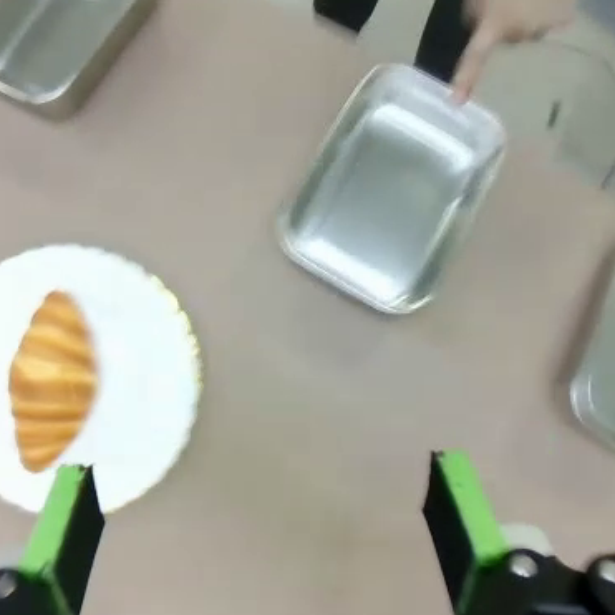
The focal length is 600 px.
Q: Report the depth value at the croissant. (in mm) No need to be exact.
A: 441
Q: Length of the croissant? (in mm) No need to be exact.
A: 121
Q: In three-dimensional space, how far apart are the round white plate at [133, 436] and the croissant at [52, 370]? (in mm) No need to be exact.
A: 84
